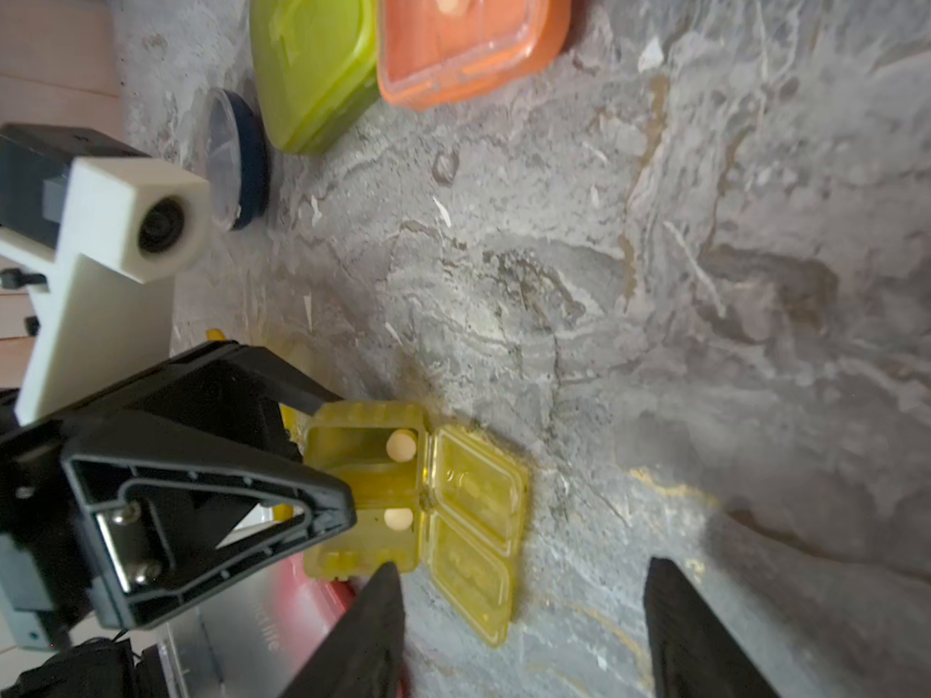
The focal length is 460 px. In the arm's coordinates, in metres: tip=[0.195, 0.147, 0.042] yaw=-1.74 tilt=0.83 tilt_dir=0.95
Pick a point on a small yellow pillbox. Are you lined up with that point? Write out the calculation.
Small yellow pillbox: pixel (410, 484)
Spot straight below the gripper: (623, 525)
Error right in the image: about -0.079 m
Error up in the image: about -0.012 m, after correcting for the viewing angle (in raw pixels, the point is above the landing spot)
Image right, in the arm's axes = (cos(yaw), sin(yaw)) = (cos(-1.74), sin(-1.74)) = (-0.168, -0.986)
Image up, in the arm's axes = (-sin(yaw), cos(yaw)) = (0.986, -0.168)
Move = error right * image right + error up * image up = -0.079 * (-0.168, -0.986) + (-0.012) * (0.986, -0.168) = (0.001, 0.080) m
New position = tip + move = (0.195, 0.147) + (0.001, 0.080) = (0.196, 0.227) m
Length of the move = sqrt(0.001^2 + 0.080^2) = 0.080 m
Lined up (within 0.02 m)? 0.080 >= 0.02, so no
